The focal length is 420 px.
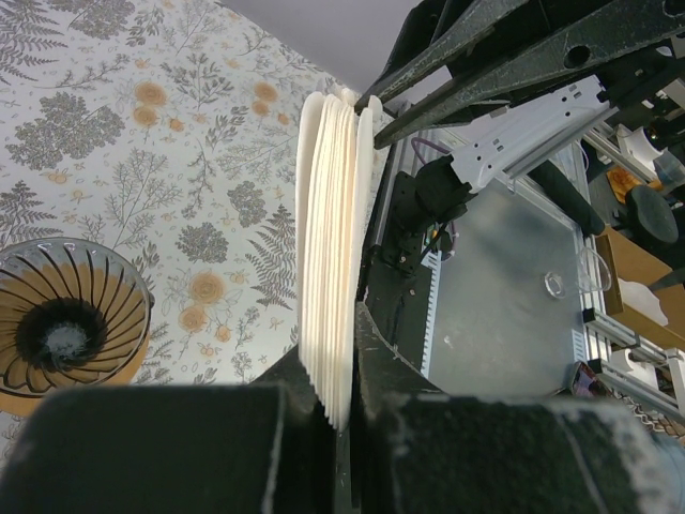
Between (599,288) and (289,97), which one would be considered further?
(599,288)

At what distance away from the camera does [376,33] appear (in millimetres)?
765

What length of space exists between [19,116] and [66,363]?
0.33 metres

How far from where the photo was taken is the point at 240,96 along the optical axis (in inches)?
25.58

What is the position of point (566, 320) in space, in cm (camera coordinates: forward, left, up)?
(84.2, -44.0, -12.6)

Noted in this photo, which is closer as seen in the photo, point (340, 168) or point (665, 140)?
point (340, 168)

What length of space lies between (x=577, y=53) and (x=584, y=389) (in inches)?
29.53

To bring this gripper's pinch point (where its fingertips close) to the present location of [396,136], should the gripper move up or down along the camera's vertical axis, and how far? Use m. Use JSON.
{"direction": "up", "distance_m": 0.067}

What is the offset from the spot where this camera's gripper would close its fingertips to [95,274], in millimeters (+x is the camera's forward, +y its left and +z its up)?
(169, 192, 7)

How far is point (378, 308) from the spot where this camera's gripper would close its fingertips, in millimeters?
467

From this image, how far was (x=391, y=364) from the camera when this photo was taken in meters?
0.09

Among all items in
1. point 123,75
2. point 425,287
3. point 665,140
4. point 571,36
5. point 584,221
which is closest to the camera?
point 571,36

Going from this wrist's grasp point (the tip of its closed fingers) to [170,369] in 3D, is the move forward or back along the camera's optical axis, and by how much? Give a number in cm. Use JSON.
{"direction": "forward", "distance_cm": 29.3}

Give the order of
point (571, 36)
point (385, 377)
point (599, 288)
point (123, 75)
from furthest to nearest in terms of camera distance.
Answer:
point (599, 288), point (123, 75), point (571, 36), point (385, 377)

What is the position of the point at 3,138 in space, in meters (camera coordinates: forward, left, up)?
(0.452, 0.376, 0.130)

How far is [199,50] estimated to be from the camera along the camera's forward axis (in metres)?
0.65

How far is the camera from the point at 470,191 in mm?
583

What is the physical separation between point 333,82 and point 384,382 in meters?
0.78

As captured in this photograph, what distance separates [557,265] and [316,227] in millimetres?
945

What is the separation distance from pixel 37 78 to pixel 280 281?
0.38m

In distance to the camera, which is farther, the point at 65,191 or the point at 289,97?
the point at 289,97

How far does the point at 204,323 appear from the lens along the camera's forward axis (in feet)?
1.58

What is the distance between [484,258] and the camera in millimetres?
786

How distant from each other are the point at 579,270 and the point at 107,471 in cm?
106.1

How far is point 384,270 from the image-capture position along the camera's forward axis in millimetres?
647

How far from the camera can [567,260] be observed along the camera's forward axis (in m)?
0.94

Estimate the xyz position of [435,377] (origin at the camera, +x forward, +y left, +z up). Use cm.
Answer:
(61.2, -12.6, -17.4)
